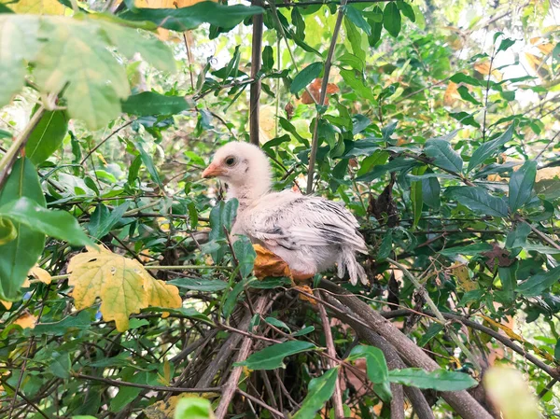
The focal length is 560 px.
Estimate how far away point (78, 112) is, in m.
0.27
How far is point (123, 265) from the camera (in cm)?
41.1
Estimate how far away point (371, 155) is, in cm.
58.6
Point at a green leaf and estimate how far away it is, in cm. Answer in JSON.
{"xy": [432, 379], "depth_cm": 32.0}
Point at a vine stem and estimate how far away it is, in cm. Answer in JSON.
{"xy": [437, 313], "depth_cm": 46.8}
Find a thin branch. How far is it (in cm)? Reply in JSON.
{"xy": [146, 386], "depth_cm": 40.7}
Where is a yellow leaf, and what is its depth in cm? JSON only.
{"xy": [117, 286], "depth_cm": 40.3}
